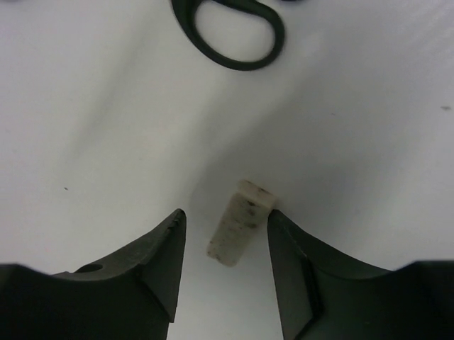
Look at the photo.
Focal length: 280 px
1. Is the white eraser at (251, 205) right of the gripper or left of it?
right
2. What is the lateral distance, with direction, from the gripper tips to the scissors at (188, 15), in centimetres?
left by 1.5 centimetres
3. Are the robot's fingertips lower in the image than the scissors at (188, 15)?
yes
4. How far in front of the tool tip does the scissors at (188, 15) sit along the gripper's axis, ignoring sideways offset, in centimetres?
4.1 centimetres
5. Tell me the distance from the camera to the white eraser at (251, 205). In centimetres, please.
13.7 centimetres
